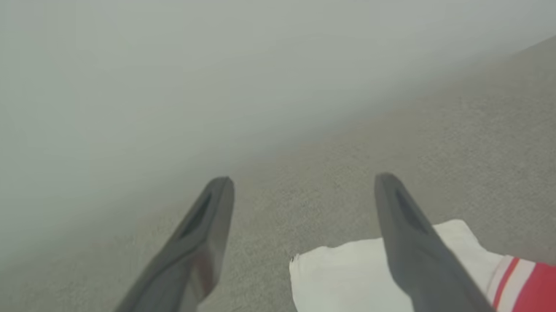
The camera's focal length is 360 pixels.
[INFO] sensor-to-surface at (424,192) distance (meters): 0.30
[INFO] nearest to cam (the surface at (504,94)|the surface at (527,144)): surface at (527,144)
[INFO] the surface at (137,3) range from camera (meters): 0.39
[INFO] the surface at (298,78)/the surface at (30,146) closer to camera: surface at (30,146)
